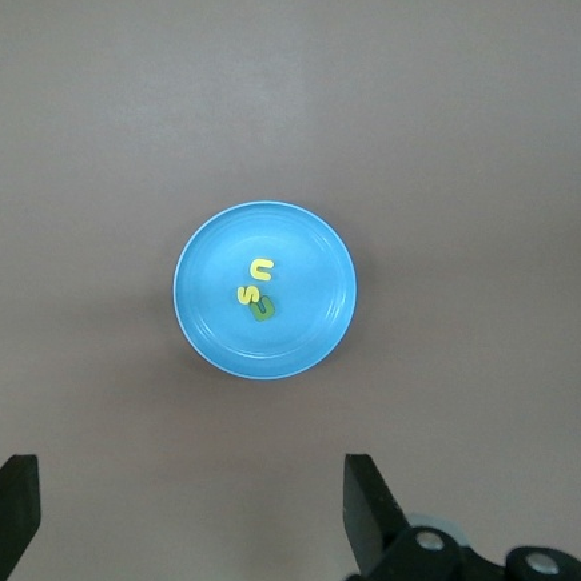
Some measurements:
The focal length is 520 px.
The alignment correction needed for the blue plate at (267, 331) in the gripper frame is 2.2 in right and 1.7 in down.
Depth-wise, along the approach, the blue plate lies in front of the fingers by 16.4 in.
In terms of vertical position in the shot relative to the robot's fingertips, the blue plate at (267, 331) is further up.
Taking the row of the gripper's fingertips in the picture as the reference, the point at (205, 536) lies below it.
